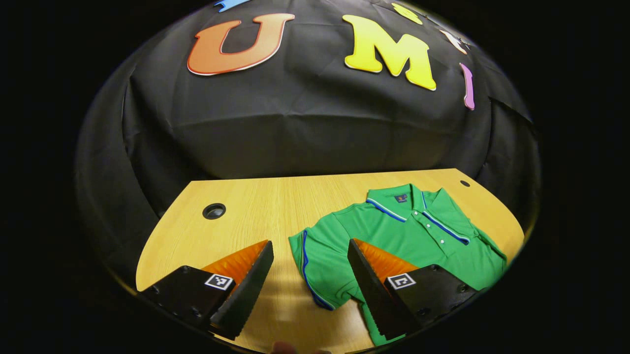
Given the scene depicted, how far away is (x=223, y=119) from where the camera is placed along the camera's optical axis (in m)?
0.307

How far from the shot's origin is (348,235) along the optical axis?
242 mm

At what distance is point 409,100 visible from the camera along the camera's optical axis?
1.135 ft

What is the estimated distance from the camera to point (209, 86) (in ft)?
0.835

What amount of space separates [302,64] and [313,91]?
9.1cm

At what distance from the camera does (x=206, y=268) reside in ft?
0.250

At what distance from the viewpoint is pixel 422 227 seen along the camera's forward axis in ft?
0.796

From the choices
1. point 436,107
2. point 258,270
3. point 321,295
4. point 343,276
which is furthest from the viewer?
point 436,107

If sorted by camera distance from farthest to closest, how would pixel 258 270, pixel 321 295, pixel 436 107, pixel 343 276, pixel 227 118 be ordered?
pixel 436 107, pixel 227 118, pixel 343 276, pixel 321 295, pixel 258 270

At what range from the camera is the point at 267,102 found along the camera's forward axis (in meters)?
0.312

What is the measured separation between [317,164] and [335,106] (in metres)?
0.177

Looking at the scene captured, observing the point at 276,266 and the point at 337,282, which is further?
the point at 276,266

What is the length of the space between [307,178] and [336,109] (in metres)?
0.213

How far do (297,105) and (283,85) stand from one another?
0.067m

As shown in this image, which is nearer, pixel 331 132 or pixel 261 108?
pixel 261 108

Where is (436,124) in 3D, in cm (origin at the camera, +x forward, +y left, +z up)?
(39.9, -43.9, 22.4)

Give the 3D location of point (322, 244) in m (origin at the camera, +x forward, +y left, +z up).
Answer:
(0.224, -0.013, -0.113)

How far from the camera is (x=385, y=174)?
1.453ft

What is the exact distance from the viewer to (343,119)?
361 mm

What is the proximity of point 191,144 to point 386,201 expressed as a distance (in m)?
0.508

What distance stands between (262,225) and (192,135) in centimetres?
31.9

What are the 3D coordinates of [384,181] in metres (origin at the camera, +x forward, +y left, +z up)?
(0.409, -0.198, -0.004)
